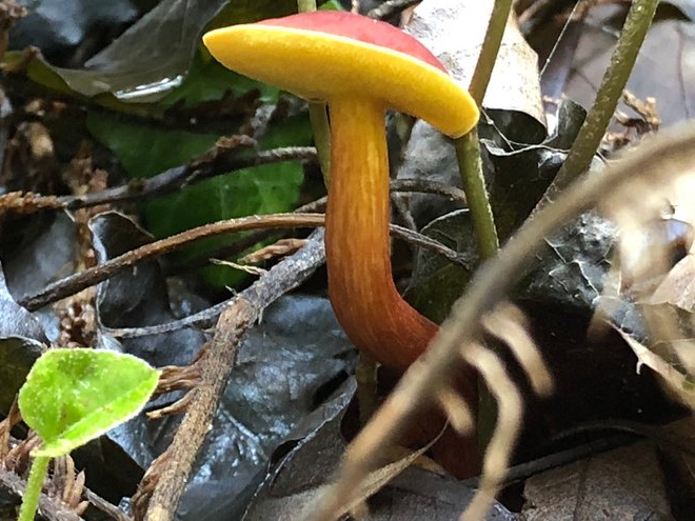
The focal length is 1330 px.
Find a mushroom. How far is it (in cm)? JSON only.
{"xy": [358, 147], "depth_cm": 18.6}
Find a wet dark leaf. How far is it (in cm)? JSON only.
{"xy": [265, 401], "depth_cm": 21.6}
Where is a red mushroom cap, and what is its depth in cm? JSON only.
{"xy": [346, 64], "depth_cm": 16.8}
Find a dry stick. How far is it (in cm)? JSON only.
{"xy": [192, 236], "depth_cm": 21.6}
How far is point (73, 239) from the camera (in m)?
0.248
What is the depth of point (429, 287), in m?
0.209
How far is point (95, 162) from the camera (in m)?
0.279
